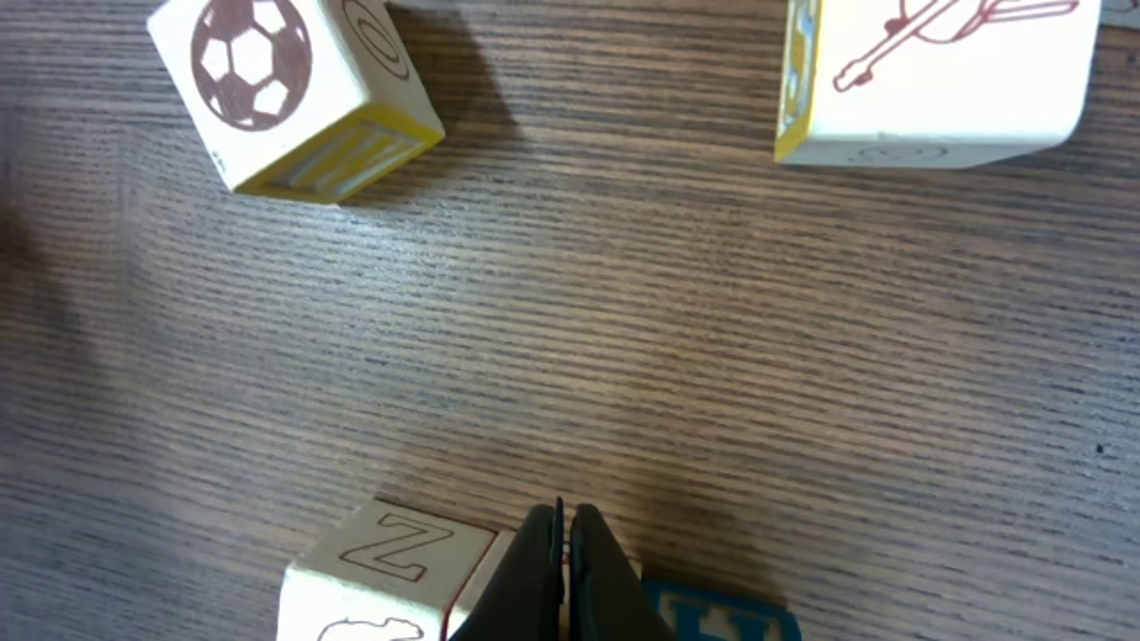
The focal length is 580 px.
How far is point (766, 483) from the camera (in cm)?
11.0
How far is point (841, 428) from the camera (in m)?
0.106
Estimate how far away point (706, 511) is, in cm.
11.3
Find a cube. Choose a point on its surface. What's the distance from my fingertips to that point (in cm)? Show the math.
Where the fingertips would meet: at (563, 531), depth ≈ 9.5 cm
Cube: at (291, 70), depth ≈ 8.6 cm
Forward = object depth − fingertip depth = 8.6 − 9.5 = -0.9 cm
Right of the fingertips ≈ -4.1 cm
Down from the fingertips ≈ -7.2 cm
Straight-line distance = √(forward² + right² + down²) = √((-0.9)² + (-4.1)² + (-7.2)²) = 8.3 cm
